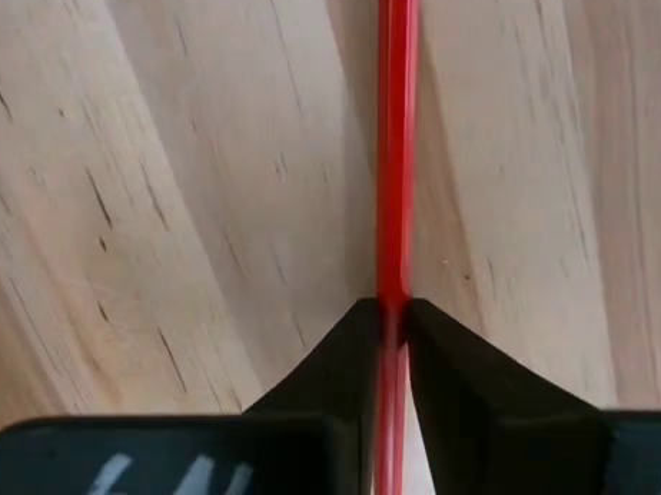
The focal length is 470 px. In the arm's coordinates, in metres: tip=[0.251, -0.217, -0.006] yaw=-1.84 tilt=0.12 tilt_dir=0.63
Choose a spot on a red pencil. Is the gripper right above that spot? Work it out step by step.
Red pencil: at (397, 138)
Going straight down, the gripper lands at: (397, 310)
Error right in the picture ≈ -0.002 m
Error up in the picture ≈ 0.041 m
Picture right, in the arm's axes = (cos(yaw), sin(yaw)) = (cos(-1.84), sin(-1.84)) = (-0.266, -0.964)
Picture up, in the arm's axes = (-sin(yaw), cos(yaw)) = (0.964, -0.266)
Move = error right × picture right + error up × picture up = -0.002 × (-0.266, -0.964) + 0.041 × (0.964, -0.266) = (0.040, -0.009) m
Goal = tip + move = (0.251, -0.217) + (0.040, -0.009) = (0.291, -0.226) m
Distance to move = √(0.040² + (-0.009)²) = 0.041 m
Lined up (within 0.02 m)? 0.041 ≥ 0.02, so no
